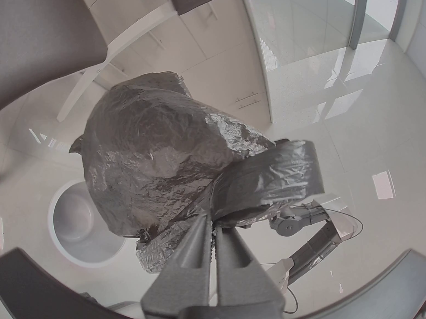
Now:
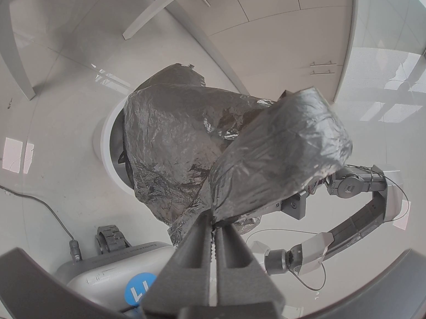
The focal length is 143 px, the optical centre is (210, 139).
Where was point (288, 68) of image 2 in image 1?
[217, 109]
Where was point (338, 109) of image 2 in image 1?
[277, 128]
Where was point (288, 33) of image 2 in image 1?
[204, 82]
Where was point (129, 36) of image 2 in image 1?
[62, 118]
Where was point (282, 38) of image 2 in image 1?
[201, 87]
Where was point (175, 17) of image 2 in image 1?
[106, 86]
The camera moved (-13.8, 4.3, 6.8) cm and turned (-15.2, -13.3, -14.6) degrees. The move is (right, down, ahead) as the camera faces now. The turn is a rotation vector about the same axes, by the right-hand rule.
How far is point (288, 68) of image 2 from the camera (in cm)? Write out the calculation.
Same point in image 1: (217, 109)
Lens distortion: too large to triangulate
Depth by eye ≈ 72.4 cm
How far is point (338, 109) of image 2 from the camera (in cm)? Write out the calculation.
Same point in image 1: (277, 128)
Lens distortion: too large to triangulate
Depth by eye ≈ 84.3 cm
